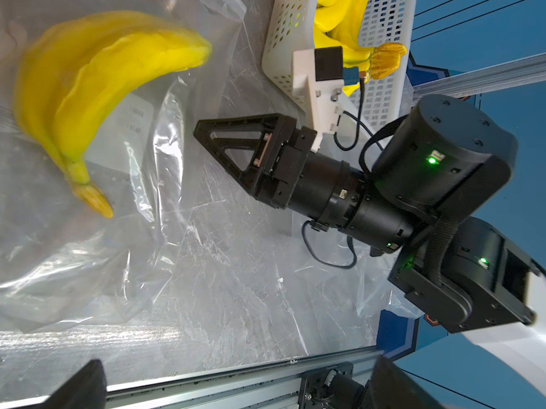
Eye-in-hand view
> Is the banana at x=98, y=55 left or right of the robot hand? Answer in a sentence.
To center on the banana at x=98, y=55, the arm must translate left.
> how far in front of the tool tip is the banana at x=98, y=55, along the approach
Round it. Answer in a sentence.
Along the gripper's pointing direction, the banana at x=98, y=55 lies ahead of the fingertips by 5 inches.
> Where does the white basket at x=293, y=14 lie vertically with respect to the gripper's line of approach, according to the wrist camera? Round it. Answer in a sentence.
The tool-frame vertical offset from the gripper line to the white basket comes out to 6 inches up.
> tcp to the white basket along the approach axis, how far
Round it. Answer in a sentence.
The along-axis distance from the fingertips to the white basket works out to 13 inches.
> Compared with the jaws, is the white basket on the left or the right? Answer in a sentence.
With the gripper as reference, the white basket sits to the right.
